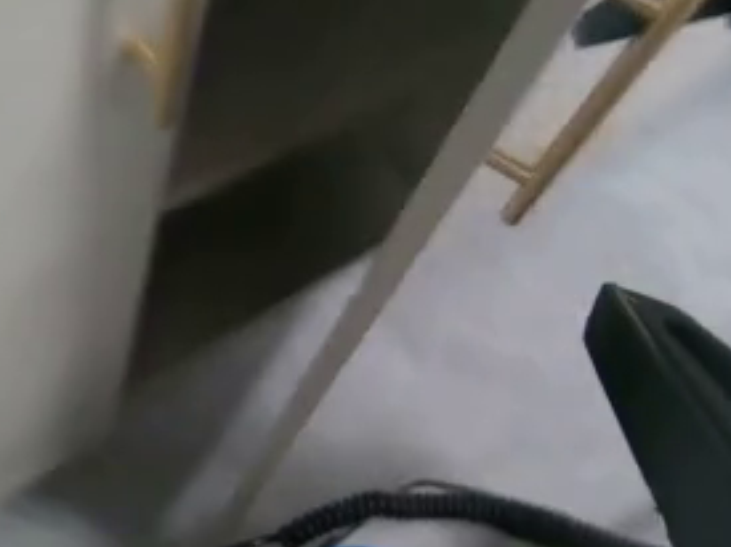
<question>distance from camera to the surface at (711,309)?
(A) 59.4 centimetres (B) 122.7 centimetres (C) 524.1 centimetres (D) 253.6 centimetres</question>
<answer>B</answer>
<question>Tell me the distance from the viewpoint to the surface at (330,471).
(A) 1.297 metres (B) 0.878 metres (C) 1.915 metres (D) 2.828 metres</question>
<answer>B</answer>
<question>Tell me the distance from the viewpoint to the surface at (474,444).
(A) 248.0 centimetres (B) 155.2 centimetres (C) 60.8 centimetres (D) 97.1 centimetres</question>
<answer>D</answer>
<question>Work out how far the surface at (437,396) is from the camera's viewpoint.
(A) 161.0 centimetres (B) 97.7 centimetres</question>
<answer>B</answer>
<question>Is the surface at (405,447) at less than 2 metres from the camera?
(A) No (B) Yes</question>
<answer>B</answer>
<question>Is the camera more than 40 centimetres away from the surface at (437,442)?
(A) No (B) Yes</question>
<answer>B</answer>
